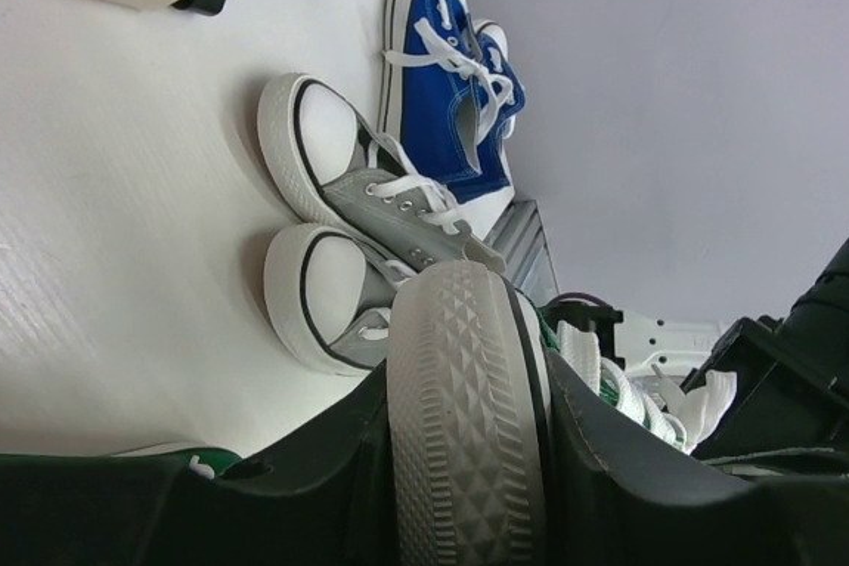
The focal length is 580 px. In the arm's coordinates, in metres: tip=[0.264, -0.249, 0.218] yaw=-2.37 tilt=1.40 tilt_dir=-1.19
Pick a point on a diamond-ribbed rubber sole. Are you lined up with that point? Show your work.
Diamond-ribbed rubber sole: at (459, 389)
Spot straight below the gripper: (33, 393)
Gap right in the image ≈ -0.042 m (measured in the arm's xy plane; from this camera angle, the point appears right of the landing spot)
Gap up in the image ≈ -0.012 m
Image right, in the arm's axes = (cos(yaw), sin(yaw)) = (cos(-2.37), sin(-2.37)) = (-0.717, -0.697)
Image up, in the arm's axes = (-sin(yaw), cos(yaw)) = (0.697, -0.717)
Move = gap right · image right + gap up · image up = -0.042 · (-0.717, -0.697) + (-0.012) · (0.697, -0.717) = (0.022, 0.038) m
Target = tip + move = (0.264, -0.249) + (0.022, 0.038) = (0.286, -0.211) m
Distance to move = √(0.022² + 0.038²) = 0.044 m
Lined up (within 0.02 m)? 0.044 ≥ 0.02, so no
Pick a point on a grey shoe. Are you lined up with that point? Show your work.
Grey shoe: at (344, 176)
Spot straight below the gripper: (33, 393)
Gap right in the image ≈ 0.131 m
Gap up in the image ≈ 0.147 m
Image right, in the arm's axes = (cos(yaw), sin(yaw)) = (cos(-2.37), sin(-2.37)) = (-0.717, -0.697)
Image up, in the arm's axes = (-sin(yaw), cos(yaw)) = (0.697, -0.717)
Move = gap right · image right + gap up · image up = 0.131 · (-0.717, -0.697) + 0.147 · (0.697, -0.717) = (0.009, -0.197) m
Target = tip + move = (0.264, -0.249) + (0.009, -0.197) = (0.273, -0.446) m
Distance to move = √(0.009² + (-0.197)²) = 0.197 m
Lined up (within 0.02 m)? 0.197 ≥ 0.02, so no
